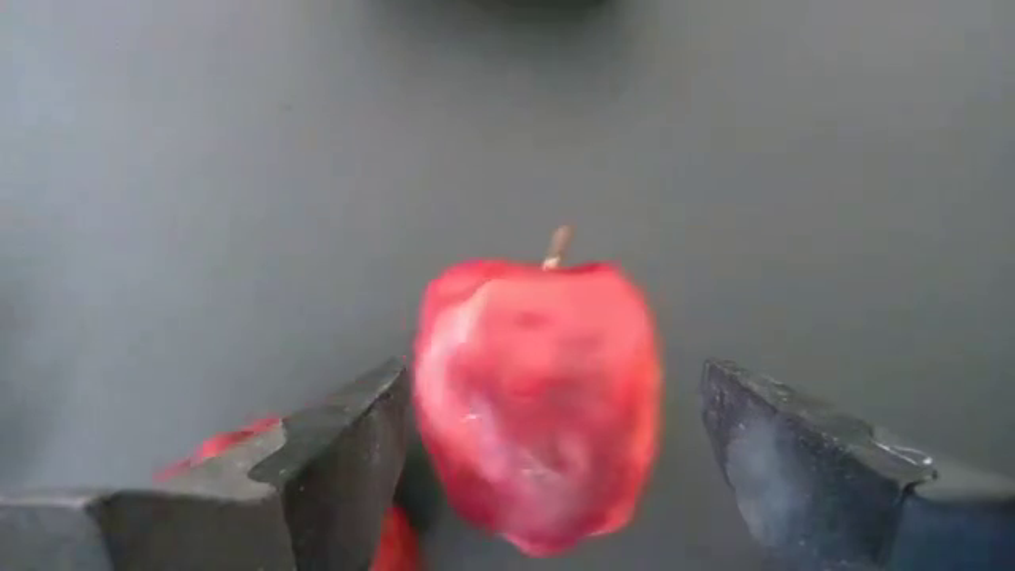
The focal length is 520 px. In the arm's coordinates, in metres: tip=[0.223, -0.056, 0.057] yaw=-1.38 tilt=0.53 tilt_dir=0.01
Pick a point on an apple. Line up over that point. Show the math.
Apple: at (536, 370)
Spot straight below the gripper: (557, 380)
Gap right in the picture ≈ -0.005 m
Gap up in the picture ≈ 0.003 m
Picture right, in the arm's axes = (cos(yaw), sin(yaw)) = (cos(-1.38), sin(-1.38)) = (0.190, -0.982)
Picture up, in the arm's axes = (-sin(yaw), cos(yaw)) = (0.982, 0.190)
Move = gap right × picture right + gap up × picture up = -0.005 × (0.190, -0.982) + 0.003 × (0.982, 0.190) = (0.002, 0.005) m
Target = tip + move = (0.223, -0.056) + (0.002, 0.005) = (0.225, -0.051) m
Length of the move = √(0.002² + 0.005²) = 0.005 m
Lined up before the move (within 0.02 m)? 0.005 < 0.02, so yes
